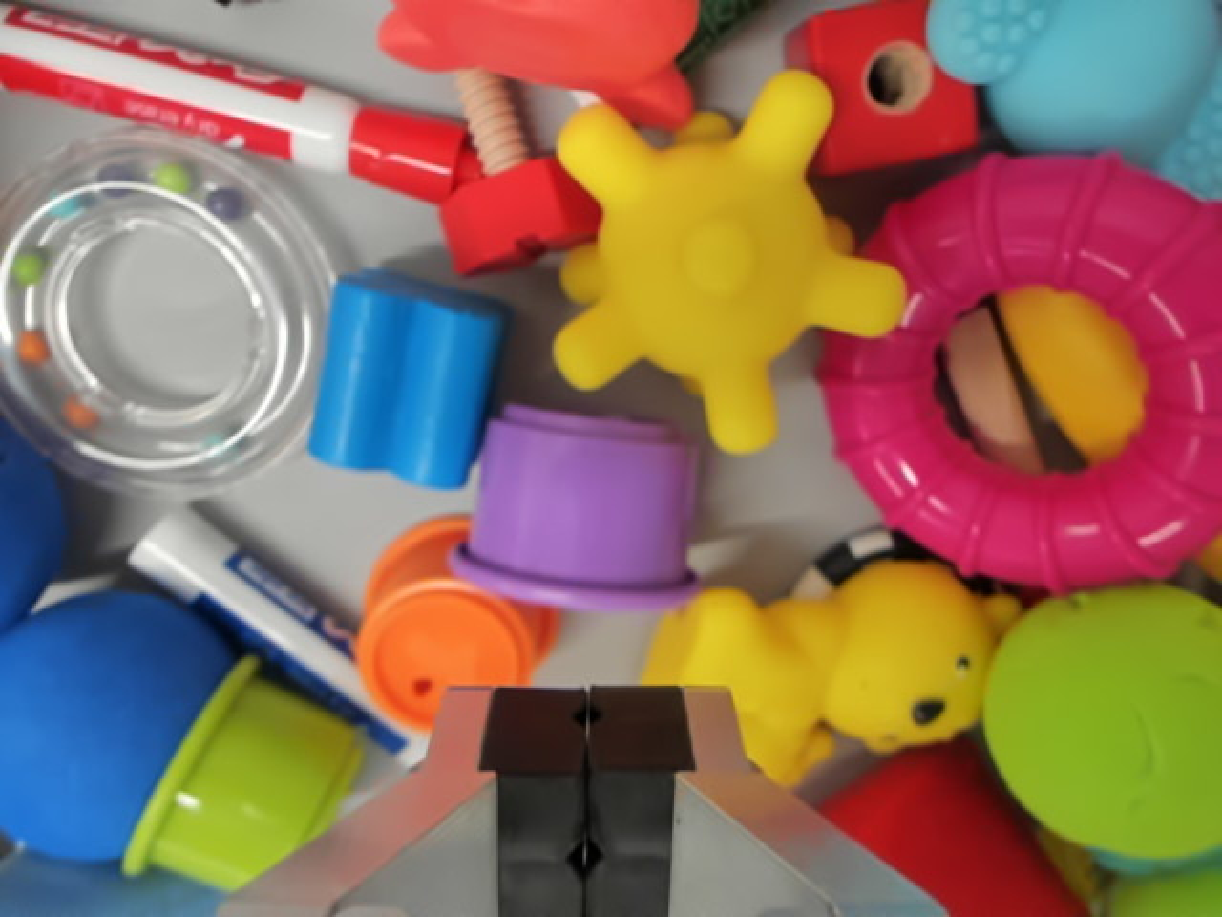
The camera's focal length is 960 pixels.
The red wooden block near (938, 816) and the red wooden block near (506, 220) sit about 177 mm from each other.
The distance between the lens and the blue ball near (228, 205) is 220 mm.
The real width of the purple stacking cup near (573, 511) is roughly 46 mm.
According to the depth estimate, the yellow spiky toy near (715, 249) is 177 mm from the camera.
